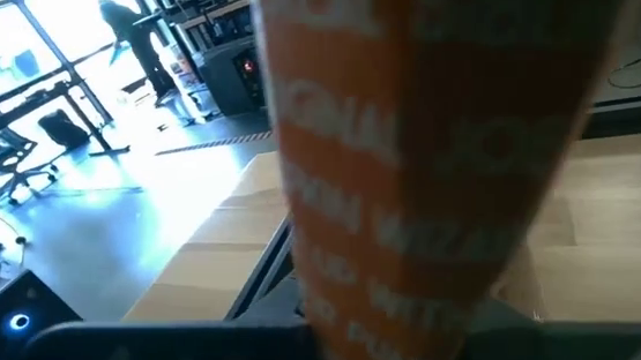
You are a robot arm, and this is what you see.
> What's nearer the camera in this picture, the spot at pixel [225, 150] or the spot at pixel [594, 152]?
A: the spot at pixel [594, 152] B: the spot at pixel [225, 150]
A: the spot at pixel [594, 152]
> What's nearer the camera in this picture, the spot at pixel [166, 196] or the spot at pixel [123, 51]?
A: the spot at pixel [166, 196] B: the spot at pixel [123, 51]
A: the spot at pixel [166, 196]
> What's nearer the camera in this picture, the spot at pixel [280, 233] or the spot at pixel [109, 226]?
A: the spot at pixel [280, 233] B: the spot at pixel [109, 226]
A: the spot at pixel [280, 233]
